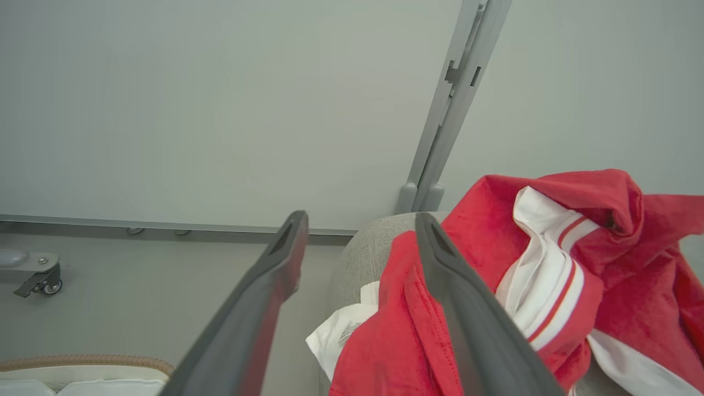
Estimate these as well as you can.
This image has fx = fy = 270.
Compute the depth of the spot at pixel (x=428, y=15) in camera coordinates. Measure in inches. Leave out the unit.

17.5

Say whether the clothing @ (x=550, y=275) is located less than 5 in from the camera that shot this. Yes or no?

No.

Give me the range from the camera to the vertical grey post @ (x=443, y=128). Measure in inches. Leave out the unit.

22.6

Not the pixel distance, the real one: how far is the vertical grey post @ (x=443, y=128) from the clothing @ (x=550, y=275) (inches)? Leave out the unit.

17.7

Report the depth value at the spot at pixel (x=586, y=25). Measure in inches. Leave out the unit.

18.6

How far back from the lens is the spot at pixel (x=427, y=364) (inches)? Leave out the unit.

6.8

